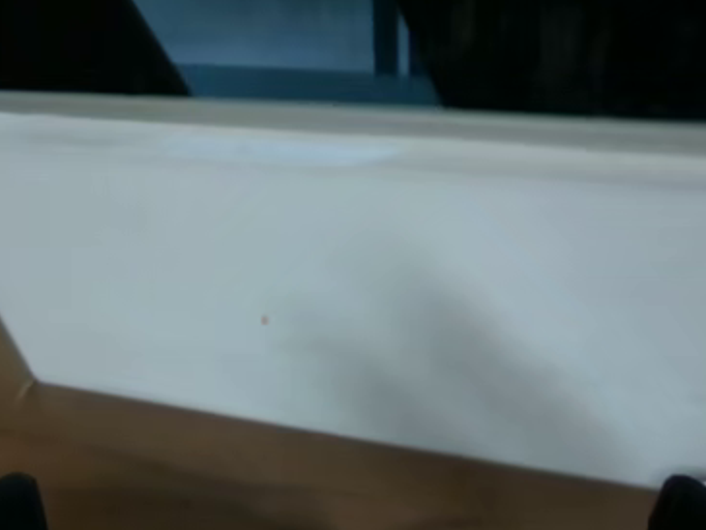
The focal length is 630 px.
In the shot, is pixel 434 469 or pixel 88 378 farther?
pixel 88 378

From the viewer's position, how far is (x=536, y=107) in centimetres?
47.4

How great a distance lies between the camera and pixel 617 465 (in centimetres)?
62.6

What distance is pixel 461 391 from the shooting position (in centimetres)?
61.7

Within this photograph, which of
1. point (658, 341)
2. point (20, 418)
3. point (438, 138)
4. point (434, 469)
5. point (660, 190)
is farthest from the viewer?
point (20, 418)

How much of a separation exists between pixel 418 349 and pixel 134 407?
15.29 inches

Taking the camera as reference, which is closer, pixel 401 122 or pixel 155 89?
pixel 401 122

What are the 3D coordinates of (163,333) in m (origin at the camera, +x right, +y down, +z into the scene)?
(-0.207, 0.075, 0.681)

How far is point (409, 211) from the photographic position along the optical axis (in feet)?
1.654

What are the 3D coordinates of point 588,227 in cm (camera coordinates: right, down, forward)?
(17.6, -2.8, 47.2)

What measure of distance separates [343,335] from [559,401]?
0.703ft

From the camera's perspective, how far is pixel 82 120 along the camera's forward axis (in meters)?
0.554

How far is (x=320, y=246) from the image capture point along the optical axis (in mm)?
548

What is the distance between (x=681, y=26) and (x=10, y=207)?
0.597 metres

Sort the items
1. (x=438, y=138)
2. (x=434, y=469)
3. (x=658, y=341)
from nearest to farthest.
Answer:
1. (x=438, y=138)
2. (x=658, y=341)
3. (x=434, y=469)

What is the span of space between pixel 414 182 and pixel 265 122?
0.439 feet

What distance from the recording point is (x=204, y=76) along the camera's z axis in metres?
0.523

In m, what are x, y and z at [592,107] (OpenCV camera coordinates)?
(0.175, -0.115, 0.464)

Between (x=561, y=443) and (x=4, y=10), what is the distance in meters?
0.648

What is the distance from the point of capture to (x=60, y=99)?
22.42 inches

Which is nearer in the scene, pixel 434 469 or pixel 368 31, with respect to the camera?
pixel 368 31

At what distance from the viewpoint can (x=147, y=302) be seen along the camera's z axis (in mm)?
654

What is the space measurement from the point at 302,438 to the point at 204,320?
0.184 meters
